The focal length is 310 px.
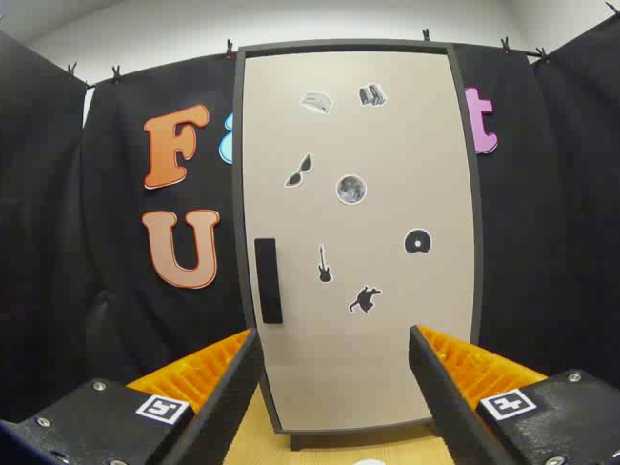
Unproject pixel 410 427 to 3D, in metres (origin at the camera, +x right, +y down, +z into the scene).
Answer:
(0.220, 0.544, 0.576)

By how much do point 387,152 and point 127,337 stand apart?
3.815ft

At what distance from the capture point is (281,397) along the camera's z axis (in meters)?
0.487

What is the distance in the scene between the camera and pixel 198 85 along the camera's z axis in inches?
37.28

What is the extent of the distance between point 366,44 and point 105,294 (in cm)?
119.3

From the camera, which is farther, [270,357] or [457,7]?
[457,7]

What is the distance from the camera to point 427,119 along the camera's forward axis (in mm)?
420

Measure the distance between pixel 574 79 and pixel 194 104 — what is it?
4.538 feet

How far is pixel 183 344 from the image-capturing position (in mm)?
1020

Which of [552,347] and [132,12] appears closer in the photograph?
[552,347]

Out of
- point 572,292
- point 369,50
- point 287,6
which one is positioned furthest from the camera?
point 287,6

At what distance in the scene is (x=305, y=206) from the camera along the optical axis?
17.73 inches

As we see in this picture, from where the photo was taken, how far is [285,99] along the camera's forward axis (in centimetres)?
44.1

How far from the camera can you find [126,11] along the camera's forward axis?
1.067 metres

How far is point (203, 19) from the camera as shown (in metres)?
1.018

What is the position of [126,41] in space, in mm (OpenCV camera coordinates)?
(-932, -1006, 1029)

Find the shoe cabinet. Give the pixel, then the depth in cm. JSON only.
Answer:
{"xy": [355, 229], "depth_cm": 44.4}

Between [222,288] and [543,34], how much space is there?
194.2 centimetres
